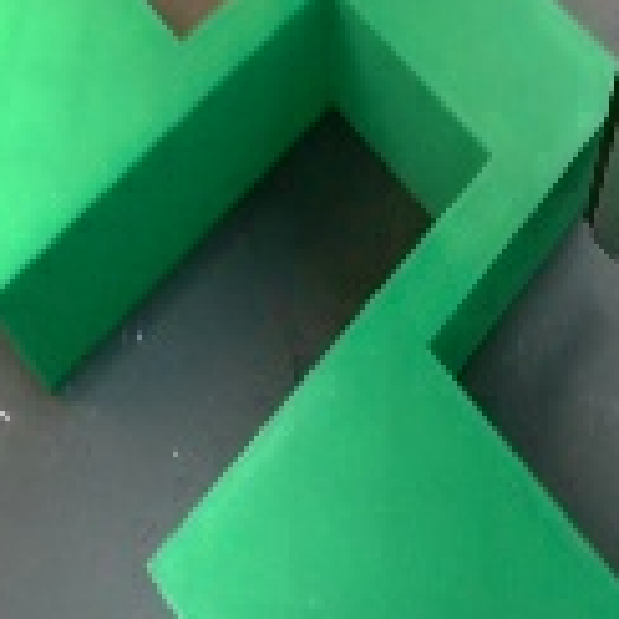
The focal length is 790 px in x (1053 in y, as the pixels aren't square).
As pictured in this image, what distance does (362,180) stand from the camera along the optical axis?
16.6cm

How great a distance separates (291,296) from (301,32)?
3.9cm

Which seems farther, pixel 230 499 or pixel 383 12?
pixel 383 12

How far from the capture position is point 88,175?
0.134 meters

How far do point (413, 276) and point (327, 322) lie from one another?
3.4 centimetres

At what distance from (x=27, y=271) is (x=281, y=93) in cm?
5.3

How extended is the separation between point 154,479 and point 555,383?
75mm

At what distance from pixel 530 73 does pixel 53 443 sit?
0.327ft

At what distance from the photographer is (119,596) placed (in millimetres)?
143

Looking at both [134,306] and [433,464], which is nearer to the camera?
[433,464]

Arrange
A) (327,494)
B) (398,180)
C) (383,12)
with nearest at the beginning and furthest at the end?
1. (327,494)
2. (383,12)
3. (398,180)

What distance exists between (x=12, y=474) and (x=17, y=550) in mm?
10

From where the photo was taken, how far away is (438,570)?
0.110 meters

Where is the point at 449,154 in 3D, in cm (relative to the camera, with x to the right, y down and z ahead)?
(2.6, -2.1, 14.3)

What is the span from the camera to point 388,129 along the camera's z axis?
0.516 feet

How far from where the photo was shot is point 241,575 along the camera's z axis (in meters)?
0.112

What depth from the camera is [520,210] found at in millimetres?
127

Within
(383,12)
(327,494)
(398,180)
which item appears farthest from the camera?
(398,180)

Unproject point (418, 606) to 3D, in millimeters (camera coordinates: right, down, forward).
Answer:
(15, 30, 109)

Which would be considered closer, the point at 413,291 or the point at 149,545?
the point at 413,291

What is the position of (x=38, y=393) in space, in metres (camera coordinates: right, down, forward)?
(-0.050, 0.011, 0.155)

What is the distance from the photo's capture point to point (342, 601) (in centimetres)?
11.0

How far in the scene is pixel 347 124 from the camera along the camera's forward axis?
17.0cm
